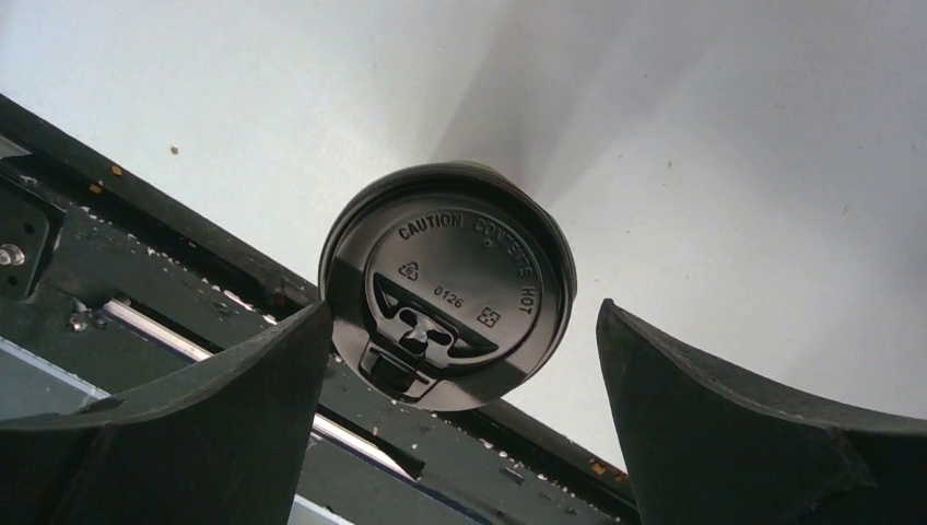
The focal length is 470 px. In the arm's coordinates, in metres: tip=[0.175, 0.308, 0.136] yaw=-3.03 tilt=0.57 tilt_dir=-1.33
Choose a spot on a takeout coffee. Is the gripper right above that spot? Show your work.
Takeout coffee: at (446, 287)
Spot straight below the gripper: (464, 307)
Error right in the picture ≈ -0.006 m
Error up in the picture ≈ 0.007 m
Picture right, in the arm's axes = (cos(yaw), sin(yaw)) = (cos(-3.03), sin(-3.03)) = (-0.994, -0.111)
Picture up, in the arm's axes = (-sin(yaw), cos(yaw)) = (0.111, -0.994)
Move = error right × picture right + error up × picture up = -0.006 × (-0.994, -0.111) + 0.007 × (0.111, -0.994) = (0.007, -0.006) m
New position = tip + move = (0.175, 0.308) + (0.007, -0.006) = (0.182, 0.302) m
Length of the move = √(0.007² + (-0.006)²) = 0.009 m
Lined up (within 0.02 m)? 0.009 < 0.02, so yes
